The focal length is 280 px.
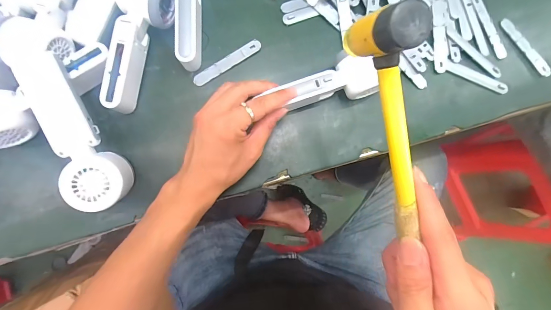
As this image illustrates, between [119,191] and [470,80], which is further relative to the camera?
[470,80]

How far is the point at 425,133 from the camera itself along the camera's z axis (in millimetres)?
365

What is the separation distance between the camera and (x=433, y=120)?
1.209 ft

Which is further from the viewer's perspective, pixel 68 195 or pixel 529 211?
pixel 529 211

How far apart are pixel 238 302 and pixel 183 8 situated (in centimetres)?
38.1

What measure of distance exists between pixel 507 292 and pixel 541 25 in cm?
119.4

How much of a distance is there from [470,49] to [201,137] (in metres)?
0.367

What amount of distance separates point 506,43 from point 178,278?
0.623 metres

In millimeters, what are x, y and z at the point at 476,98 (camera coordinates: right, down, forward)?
(268, -76, 374)

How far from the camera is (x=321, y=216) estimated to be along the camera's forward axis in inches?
34.89

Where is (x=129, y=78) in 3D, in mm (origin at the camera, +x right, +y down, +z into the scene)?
(-166, -87, 319)

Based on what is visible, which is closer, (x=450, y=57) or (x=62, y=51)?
(x=62, y=51)

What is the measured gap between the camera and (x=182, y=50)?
0.318 meters

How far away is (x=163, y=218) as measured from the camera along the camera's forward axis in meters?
0.287

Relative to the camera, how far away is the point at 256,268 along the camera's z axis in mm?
449

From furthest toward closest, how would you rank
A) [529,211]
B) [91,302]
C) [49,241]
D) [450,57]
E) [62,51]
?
[529,211] → [49,241] → [450,57] → [62,51] → [91,302]

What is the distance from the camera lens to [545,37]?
1.300ft

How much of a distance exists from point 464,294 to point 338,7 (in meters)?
0.332

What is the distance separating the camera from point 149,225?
288 millimetres

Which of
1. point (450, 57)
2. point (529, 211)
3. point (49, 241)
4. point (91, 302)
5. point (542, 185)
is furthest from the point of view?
point (529, 211)

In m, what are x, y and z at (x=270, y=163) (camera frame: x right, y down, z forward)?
(-0.006, 0.011, 0.350)

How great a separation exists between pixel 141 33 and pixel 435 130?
1.262 feet

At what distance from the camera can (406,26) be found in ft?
0.449
